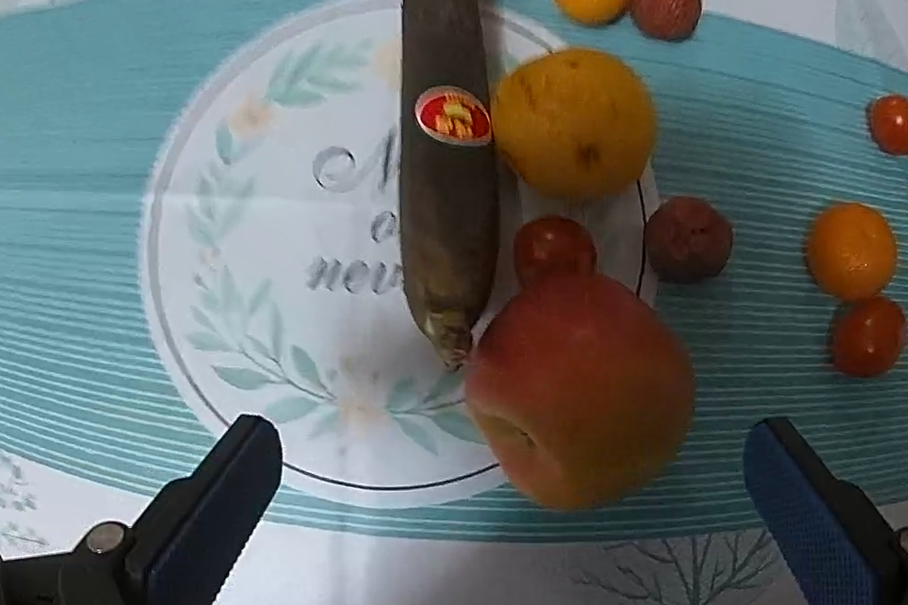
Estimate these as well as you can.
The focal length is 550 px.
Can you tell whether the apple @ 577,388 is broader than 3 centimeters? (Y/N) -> Y
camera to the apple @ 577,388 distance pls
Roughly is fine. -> roughly 5 inches
